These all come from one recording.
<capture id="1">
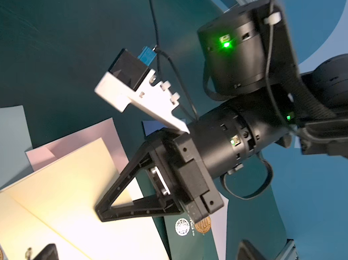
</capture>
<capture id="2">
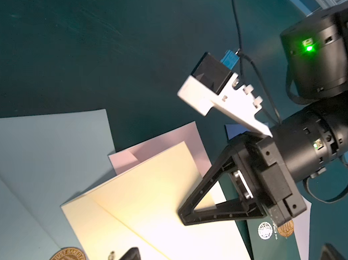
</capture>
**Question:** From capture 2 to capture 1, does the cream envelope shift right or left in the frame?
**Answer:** Left.

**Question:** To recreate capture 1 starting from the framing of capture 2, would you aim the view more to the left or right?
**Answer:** Right.

